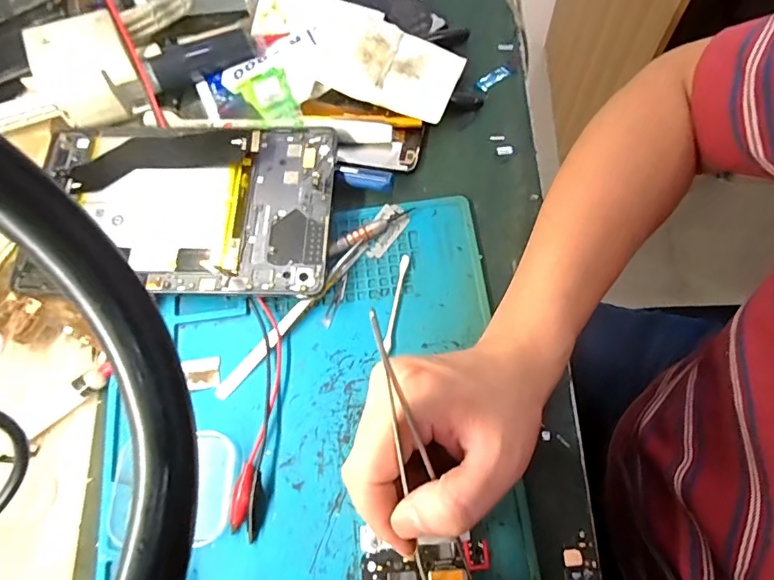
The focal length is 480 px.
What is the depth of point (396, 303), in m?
0.316
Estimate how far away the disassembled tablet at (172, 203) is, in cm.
32.5
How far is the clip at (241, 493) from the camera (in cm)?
28.1
